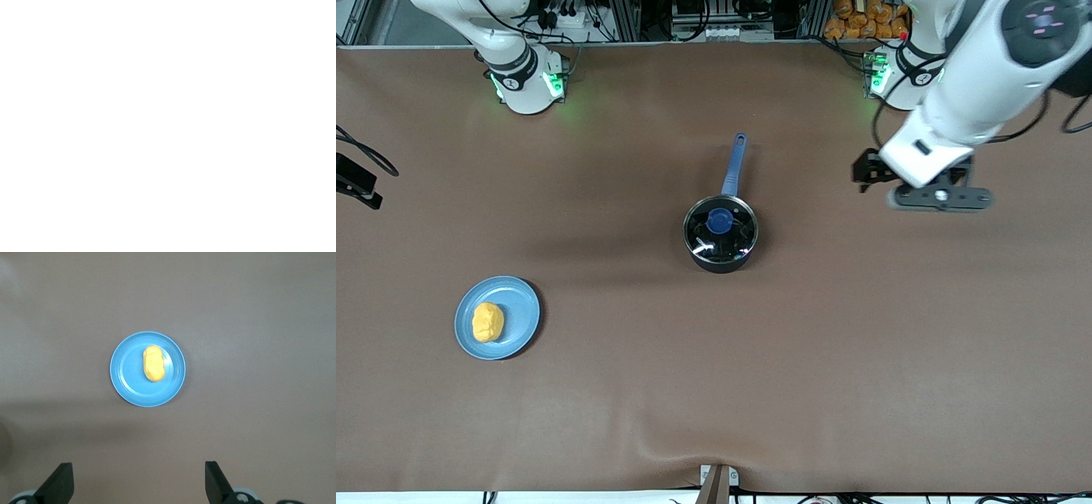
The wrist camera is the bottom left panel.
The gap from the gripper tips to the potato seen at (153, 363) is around 40.2 cm.
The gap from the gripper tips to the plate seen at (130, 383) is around 44.6 cm.
